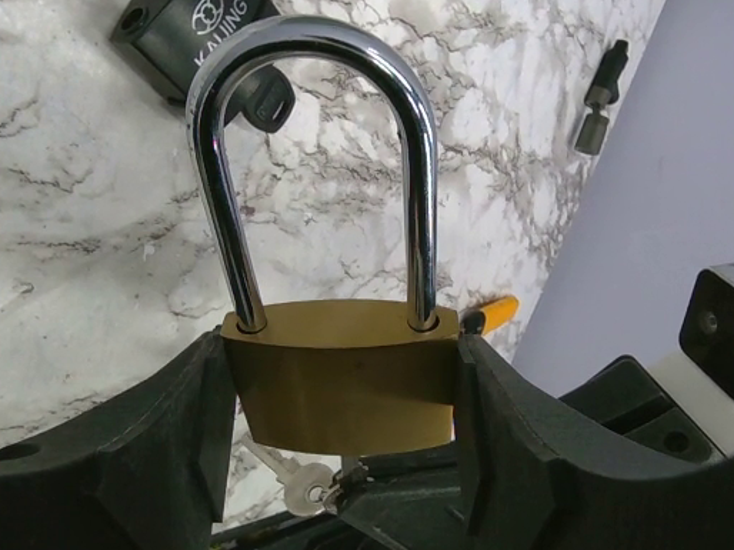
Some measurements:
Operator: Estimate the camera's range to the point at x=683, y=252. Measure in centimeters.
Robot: 71.5 cm.
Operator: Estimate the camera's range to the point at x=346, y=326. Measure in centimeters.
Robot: 13.2 cm.
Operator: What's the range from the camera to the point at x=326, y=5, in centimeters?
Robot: 27.7 cm.
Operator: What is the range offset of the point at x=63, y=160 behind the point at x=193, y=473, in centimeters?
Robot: 10.2 cm.
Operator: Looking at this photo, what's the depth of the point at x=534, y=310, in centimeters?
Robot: 79.9 cm.
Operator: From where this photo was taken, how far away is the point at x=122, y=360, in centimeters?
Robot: 25.8 cm.
